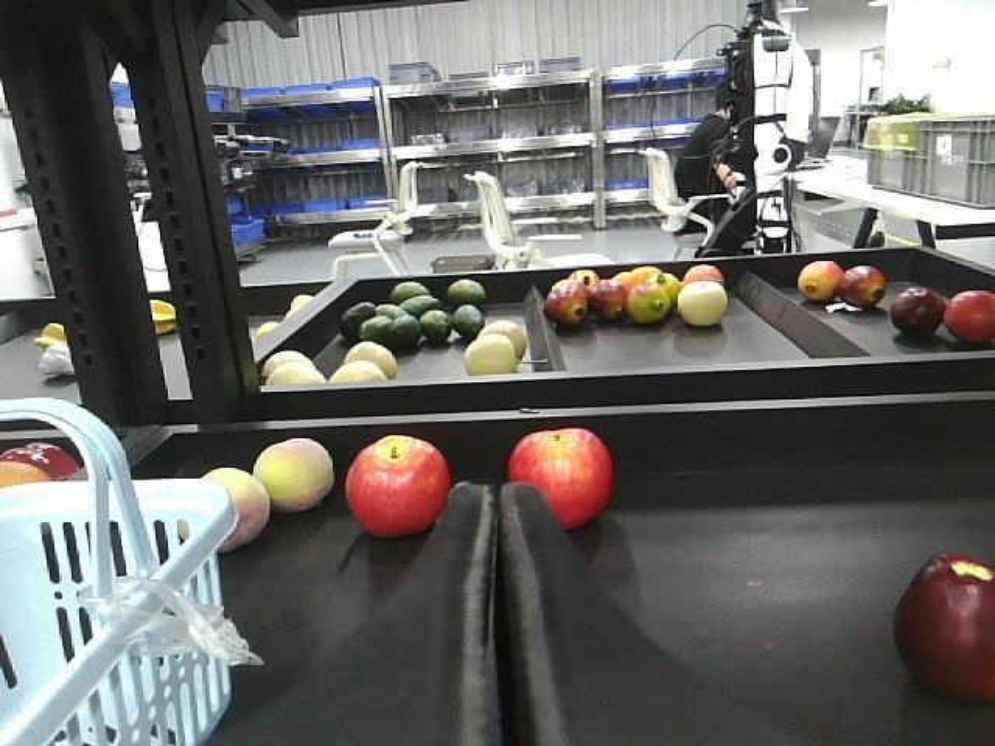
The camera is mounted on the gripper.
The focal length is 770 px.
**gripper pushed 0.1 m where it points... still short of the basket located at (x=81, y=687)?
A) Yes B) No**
A) Yes

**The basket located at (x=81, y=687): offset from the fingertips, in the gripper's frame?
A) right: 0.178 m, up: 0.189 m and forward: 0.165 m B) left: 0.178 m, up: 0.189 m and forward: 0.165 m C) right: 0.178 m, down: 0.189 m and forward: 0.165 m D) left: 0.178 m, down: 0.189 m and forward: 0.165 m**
D) left: 0.178 m, down: 0.189 m and forward: 0.165 m

